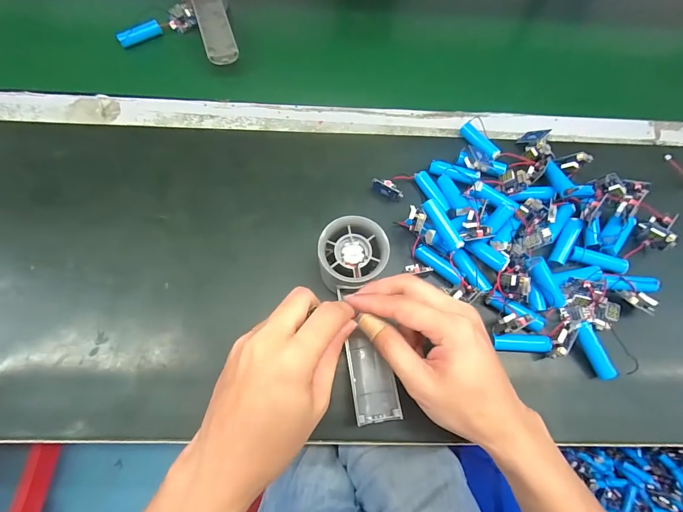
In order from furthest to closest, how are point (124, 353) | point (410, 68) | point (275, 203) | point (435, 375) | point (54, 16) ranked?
1. point (54, 16)
2. point (410, 68)
3. point (275, 203)
4. point (124, 353)
5. point (435, 375)

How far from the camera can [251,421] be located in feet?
0.622

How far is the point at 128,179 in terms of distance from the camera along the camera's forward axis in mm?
356

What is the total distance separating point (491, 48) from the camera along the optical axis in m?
1.026

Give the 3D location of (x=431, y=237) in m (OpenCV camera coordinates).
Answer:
(0.082, -0.017, 0.316)

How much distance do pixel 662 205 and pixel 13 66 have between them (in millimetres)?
2096

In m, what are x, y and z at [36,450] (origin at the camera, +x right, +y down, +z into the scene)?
(-0.645, 0.410, 0.731)

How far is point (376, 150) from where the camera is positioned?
38.0cm

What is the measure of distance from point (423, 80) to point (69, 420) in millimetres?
1251

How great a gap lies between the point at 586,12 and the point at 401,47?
52.0 centimetres

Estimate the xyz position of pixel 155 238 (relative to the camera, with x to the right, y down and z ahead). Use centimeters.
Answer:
(-17.9, -1.7, 33.2)

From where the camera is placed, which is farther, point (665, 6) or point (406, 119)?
point (665, 6)

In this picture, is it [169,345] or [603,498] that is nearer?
[169,345]

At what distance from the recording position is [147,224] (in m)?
0.338

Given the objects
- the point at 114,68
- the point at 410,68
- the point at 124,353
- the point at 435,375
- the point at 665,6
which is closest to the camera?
the point at 435,375

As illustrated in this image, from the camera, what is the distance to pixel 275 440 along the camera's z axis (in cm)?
19.4

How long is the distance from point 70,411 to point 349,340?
0.760 feet

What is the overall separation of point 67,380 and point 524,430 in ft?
1.150

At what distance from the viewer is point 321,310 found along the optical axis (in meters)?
0.217

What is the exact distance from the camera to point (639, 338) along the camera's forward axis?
1.140ft

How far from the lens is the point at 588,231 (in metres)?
0.341

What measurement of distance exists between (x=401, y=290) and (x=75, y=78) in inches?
75.77

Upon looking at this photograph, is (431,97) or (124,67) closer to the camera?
(431,97)
